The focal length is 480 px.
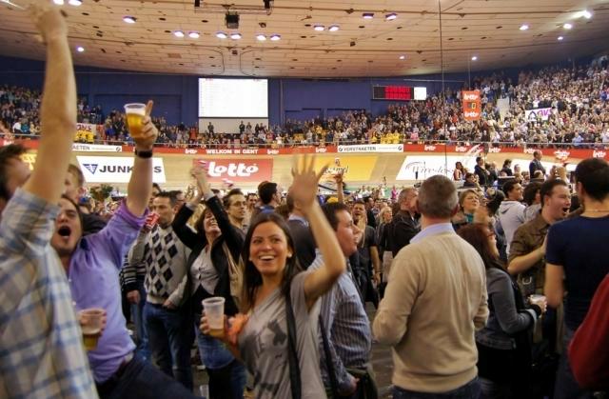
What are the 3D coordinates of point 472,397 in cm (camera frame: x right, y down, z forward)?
(74, 87, 211)

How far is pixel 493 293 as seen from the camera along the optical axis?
2.56 metres

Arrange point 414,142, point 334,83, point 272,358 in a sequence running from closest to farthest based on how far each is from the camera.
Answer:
point 272,358
point 414,142
point 334,83

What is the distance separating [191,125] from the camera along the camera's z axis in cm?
2703

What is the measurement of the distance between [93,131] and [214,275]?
20312 millimetres

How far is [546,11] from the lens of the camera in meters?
17.1

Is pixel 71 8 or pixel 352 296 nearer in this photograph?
pixel 352 296

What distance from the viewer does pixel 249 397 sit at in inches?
79.8

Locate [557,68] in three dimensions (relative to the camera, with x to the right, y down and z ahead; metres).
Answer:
(13.50, -7.02, 25.61)

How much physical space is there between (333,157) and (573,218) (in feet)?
58.2

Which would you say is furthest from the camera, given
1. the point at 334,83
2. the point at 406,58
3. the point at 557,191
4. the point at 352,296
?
the point at 334,83

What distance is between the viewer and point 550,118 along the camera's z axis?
2138cm

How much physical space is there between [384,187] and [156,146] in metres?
9.58

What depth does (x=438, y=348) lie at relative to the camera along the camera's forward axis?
6.64ft

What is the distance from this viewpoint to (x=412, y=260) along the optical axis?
2016mm

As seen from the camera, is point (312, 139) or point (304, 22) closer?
point (304, 22)

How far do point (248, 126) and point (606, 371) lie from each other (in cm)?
2543

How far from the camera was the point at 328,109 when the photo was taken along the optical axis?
2833cm

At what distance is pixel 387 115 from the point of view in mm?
27781

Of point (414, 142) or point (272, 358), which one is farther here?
point (414, 142)

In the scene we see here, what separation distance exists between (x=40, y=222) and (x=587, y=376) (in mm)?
1469

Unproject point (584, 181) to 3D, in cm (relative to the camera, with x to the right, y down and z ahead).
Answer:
(139, -9, 238)

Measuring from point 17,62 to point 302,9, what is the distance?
54.8 feet
